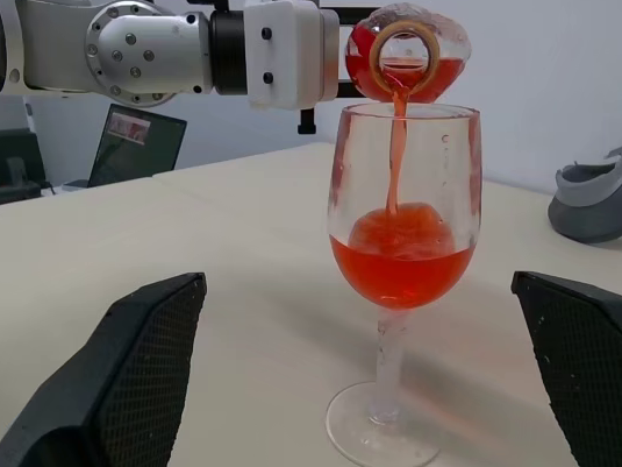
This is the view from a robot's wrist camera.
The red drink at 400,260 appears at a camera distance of 192 mm.
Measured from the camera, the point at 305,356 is 317 mm away.
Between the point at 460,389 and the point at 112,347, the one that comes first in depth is the point at 112,347.
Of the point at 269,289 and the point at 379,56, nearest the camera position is the point at 379,56.
